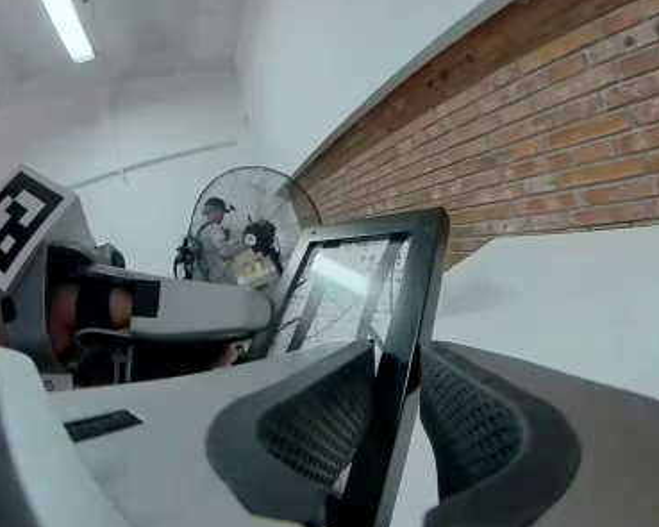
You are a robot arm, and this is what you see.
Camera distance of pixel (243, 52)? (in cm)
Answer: 230.1 cm
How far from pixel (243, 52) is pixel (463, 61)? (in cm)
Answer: 260.0 cm
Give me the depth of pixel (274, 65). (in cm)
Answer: 169.2 cm
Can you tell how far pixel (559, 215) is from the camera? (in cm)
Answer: 58.8 cm
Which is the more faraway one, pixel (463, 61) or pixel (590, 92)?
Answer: pixel (463, 61)
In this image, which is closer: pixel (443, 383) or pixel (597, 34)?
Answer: pixel (443, 383)
